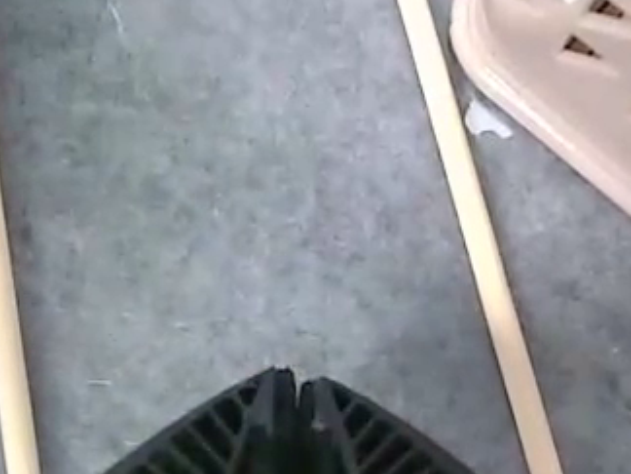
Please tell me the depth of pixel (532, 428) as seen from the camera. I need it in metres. Estimated at 0.160 m.
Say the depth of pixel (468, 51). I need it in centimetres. 17.0 cm or so.
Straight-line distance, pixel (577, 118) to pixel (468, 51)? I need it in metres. 0.026 m
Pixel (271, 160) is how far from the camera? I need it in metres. Looks like 0.172 m.
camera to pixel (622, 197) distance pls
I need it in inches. 6.4 in.
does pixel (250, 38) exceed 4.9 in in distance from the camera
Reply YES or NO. YES
